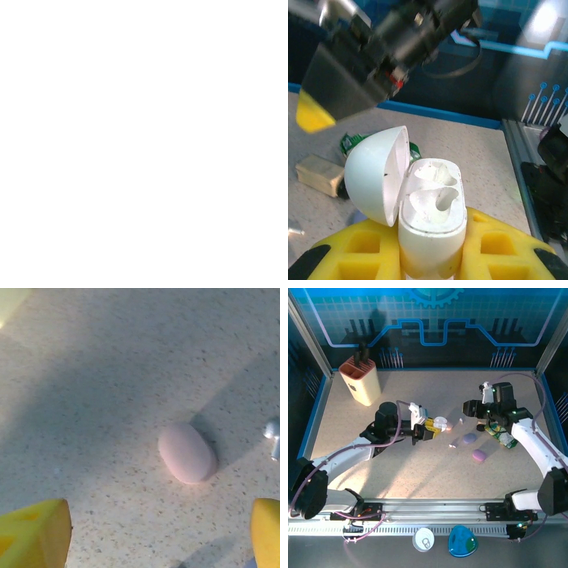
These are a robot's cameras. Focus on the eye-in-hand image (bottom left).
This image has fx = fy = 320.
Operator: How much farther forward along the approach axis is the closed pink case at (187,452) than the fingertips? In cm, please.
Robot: ~16.1 cm.
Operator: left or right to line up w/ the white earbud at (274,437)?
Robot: Right.
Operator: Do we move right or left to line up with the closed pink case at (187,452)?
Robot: Right.
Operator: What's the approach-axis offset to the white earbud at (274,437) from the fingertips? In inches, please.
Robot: ~6.2 in.
